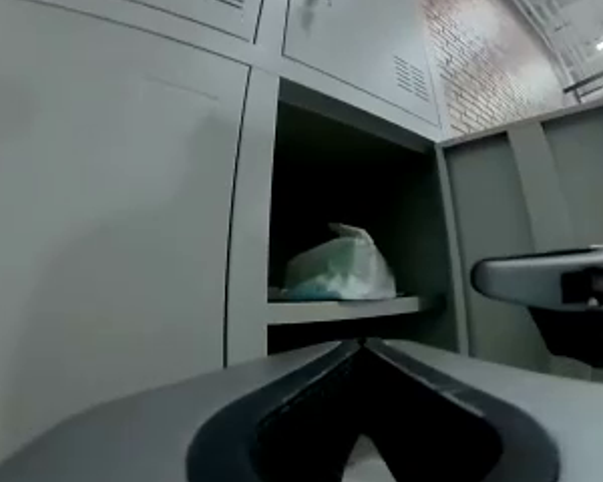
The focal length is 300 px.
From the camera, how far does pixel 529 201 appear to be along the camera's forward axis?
0.294 metres

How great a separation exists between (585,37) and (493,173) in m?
5.686

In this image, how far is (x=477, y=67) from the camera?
1500 mm

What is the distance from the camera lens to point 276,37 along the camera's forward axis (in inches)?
10.82

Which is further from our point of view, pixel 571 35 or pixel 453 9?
pixel 571 35

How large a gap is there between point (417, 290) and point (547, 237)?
0.641ft

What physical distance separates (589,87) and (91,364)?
6056 mm

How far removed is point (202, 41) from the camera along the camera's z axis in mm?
233

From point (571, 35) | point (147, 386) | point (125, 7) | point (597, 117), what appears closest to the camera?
point (147, 386)

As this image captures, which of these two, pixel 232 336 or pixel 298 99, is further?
pixel 298 99

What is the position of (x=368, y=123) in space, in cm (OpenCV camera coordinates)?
(7.8, -14.0, 33.5)

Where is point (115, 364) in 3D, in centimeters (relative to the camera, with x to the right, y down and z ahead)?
(-11.3, 7.5, 17.1)

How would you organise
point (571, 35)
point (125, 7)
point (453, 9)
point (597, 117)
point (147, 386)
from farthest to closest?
1. point (571, 35)
2. point (453, 9)
3. point (597, 117)
4. point (125, 7)
5. point (147, 386)

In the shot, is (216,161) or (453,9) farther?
(453,9)

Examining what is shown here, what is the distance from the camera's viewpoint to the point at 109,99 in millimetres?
191

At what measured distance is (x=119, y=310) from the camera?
0.178m

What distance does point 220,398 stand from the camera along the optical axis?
0.247 feet

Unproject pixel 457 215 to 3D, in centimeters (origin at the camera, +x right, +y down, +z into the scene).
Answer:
(20.5, -3.0, 36.5)

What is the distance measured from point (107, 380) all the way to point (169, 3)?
0.979 feet

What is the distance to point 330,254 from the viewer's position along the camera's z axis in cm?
38.0

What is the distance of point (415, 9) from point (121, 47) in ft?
1.703

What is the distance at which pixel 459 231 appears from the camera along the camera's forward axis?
0.361 m

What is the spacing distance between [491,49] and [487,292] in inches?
99.03
